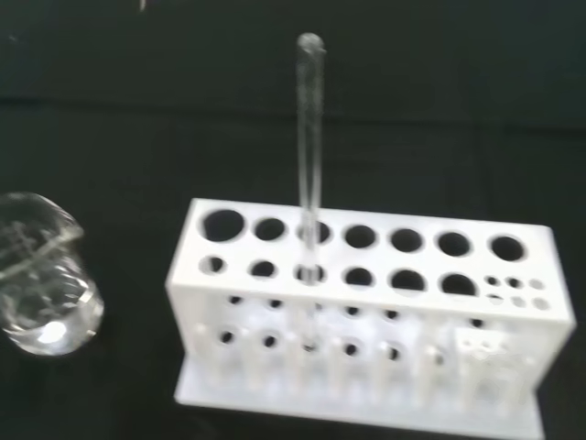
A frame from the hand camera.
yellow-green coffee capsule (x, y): no yellow-green coffee capsule in this image
closer to camera (the point at column 355, row 245 vs the point at column 126, row 176): the point at column 355, row 245
white test tube rack position in the image: column 367, row 315
black cloth pixel: column 138, row 101
